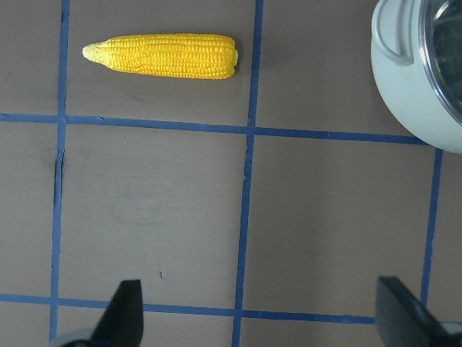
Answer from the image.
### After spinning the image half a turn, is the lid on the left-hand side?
yes

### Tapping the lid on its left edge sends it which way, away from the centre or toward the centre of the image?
away from the centre

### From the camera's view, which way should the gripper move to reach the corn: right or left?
left

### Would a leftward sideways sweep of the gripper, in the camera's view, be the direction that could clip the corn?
yes

